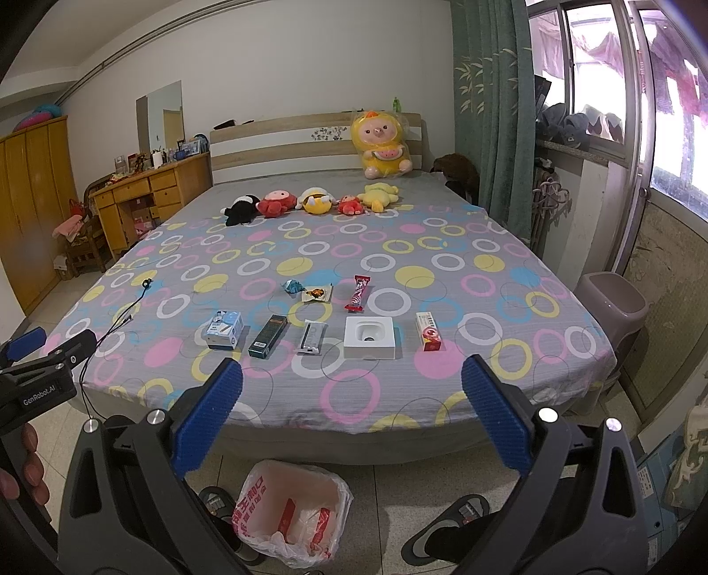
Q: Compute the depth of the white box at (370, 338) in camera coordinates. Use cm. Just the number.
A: 50.9
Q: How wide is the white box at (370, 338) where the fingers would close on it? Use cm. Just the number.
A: 9.5
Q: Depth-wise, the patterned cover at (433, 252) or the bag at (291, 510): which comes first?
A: bag
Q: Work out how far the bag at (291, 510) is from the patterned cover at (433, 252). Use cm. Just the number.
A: 90.6
